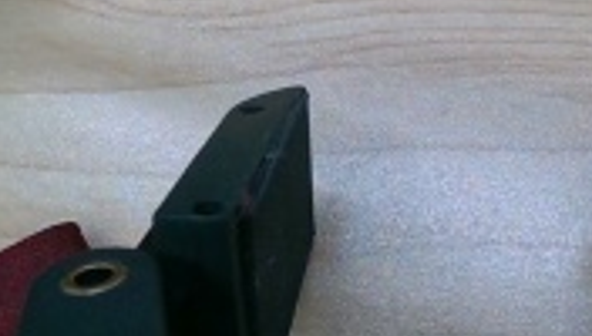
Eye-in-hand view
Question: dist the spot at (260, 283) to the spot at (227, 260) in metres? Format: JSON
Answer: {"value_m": 0.005}

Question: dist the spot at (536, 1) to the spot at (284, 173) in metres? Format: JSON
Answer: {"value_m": 0.067}

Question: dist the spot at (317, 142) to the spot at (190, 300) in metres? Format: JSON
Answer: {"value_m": 0.050}

